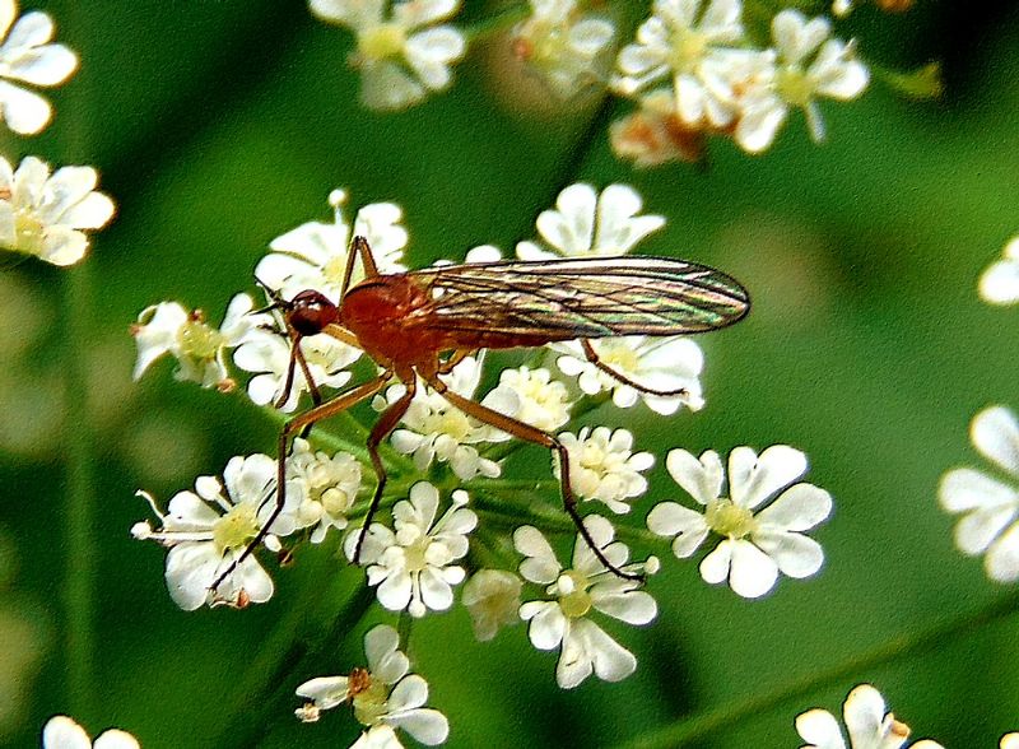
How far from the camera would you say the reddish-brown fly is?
approx. 4.7 cm
